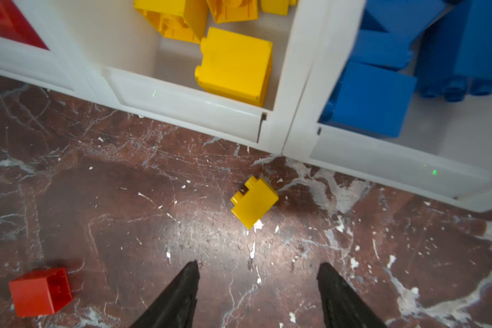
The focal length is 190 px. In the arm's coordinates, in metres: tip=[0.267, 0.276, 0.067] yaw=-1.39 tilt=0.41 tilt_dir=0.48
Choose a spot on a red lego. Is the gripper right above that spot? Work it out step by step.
Red lego: at (41, 290)
Going straight down, the gripper lands at: (262, 224)
Gap right in the image ≈ -0.190 m
Gap up in the image ≈ -0.057 m
Image right, in the arm's axes = (cos(yaw), sin(yaw)) = (cos(-1.39), sin(-1.39)) = (0.180, -0.984)
Image up, in the arm's axes = (-sin(yaw), cos(yaw)) = (0.984, 0.180)
Move = gap right × image right + gap up × image up = -0.190 × (0.180, -0.984) + (-0.057) × (0.984, 0.180) = (-0.090, 0.177) m
Goal = tip + move = (0.267, 0.276) + (-0.090, 0.177) = (0.177, 0.453) m
Distance to move = √((-0.090)² + 0.177²) = 0.199 m
Lined up (within 0.02 m)? 0.199 ≥ 0.02, so no
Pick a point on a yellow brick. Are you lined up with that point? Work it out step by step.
Yellow brick: at (245, 12)
Going straight down, the gripper lands at: (262, 224)
Gap right in the image ≈ -0.011 m
Gap up in the image ≈ 0.144 m
Image right, in the arm's axes = (cos(yaw), sin(yaw)) = (cos(-1.39), sin(-1.39)) = (0.180, -0.984)
Image up, in the arm's axes = (-sin(yaw), cos(yaw)) = (0.984, 0.180)
Move = gap right × image right + gap up × image up = -0.011 × (0.180, -0.984) + 0.144 × (0.984, 0.180) = (0.140, 0.037) m
Goal = tip + move = (0.267, 0.276) + (0.140, 0.037) = (0.407, 0.313) m
Distance to move = √(0.140² + 0.037²) = 0.145 m
Lined up (within 0.02 m)? 0.145 ≥ 0.02, so no
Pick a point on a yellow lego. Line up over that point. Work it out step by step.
Yellow lego: at (254, 203)
Going straight down, the gripper lands at: (262, 224)
Gap right in the image ≈ -0.004 m
Gap up in the image ≈ 0.020 m
Image right, in the arm's axes = (cos(yaw), sin(yaw)) = (cos(-1.39), sin(-1.39)) = (0.180, -0.984)
Image up, in the arm's axes = (-sin(yaw), cos(yaw)) = (0.984, 0.180)
Move = gap right × image right + gap up × image up = -0.004 × (0.180, -0.984) + 0.020 × (0.984, 0.180) = (0.019, 0.008) m
Goal = tip + move = (0.267, 0.276) + (0.019, 0.008) = (0.286, 0.284) m
Distance to move = √(0.019² + 0.008²) = 0.021 m
Lined up before moving (within 0.02 m)? 0.021 ≥ 0.02, so no
